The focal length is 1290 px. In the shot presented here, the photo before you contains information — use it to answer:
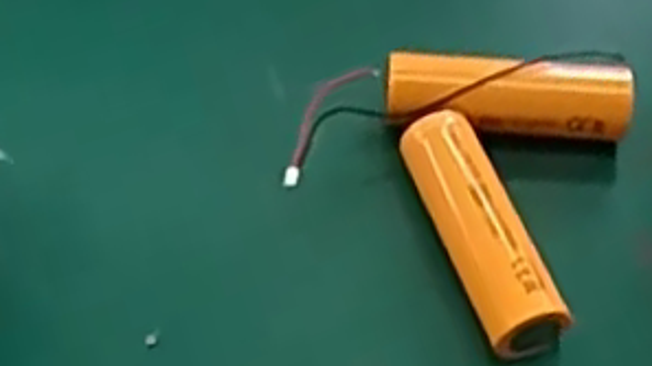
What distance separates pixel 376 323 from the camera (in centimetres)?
34.6

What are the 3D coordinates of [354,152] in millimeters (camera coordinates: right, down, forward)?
(8, -9, 370)

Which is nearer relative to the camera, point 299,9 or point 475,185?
point 475,185

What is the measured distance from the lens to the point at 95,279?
0.359 metres

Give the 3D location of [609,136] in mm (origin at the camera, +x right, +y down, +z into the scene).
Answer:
(83, -14, 378)

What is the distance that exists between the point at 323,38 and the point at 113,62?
0.067 metres

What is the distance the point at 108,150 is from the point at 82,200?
20 millimetres

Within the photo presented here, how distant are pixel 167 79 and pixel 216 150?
0.102 ft

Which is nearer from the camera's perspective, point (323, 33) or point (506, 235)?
point (506, 235)

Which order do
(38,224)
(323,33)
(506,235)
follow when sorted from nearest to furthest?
(506,235), (38,224), (323,33)

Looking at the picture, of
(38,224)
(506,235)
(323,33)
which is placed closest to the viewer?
(506,235)

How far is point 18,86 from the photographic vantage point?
1.334 feet

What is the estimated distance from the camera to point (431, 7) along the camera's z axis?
0.417 meters

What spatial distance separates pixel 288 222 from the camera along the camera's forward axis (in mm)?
362

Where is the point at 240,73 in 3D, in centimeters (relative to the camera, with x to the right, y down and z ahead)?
(-2.7, -3.5, 40.8)

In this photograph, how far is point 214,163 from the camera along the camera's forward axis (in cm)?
38.7

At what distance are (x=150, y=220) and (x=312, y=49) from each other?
81 mm

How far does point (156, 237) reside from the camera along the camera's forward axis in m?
0.368

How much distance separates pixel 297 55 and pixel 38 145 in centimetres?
8.6

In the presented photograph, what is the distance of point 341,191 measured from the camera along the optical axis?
0.365 meters

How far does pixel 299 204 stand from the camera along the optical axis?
0.363 m

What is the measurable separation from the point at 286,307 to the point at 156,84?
0.311 feet
